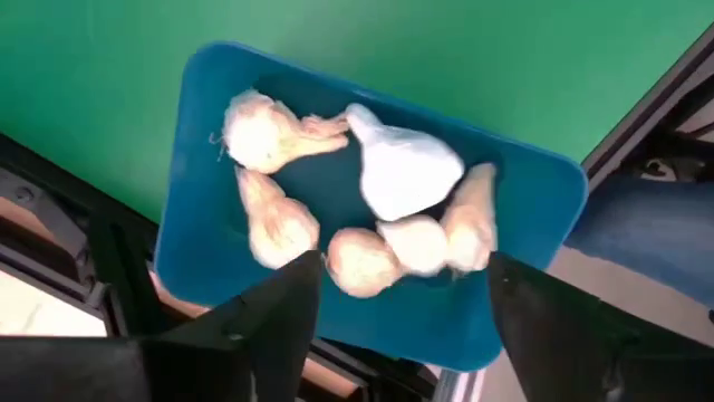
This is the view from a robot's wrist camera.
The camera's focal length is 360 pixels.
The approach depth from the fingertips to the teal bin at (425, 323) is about 9.9 centimeters.
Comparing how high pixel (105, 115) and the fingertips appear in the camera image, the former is higher.
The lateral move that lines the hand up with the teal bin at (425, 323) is 3.2 centimeters to the right.
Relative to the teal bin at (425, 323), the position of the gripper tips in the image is higher.
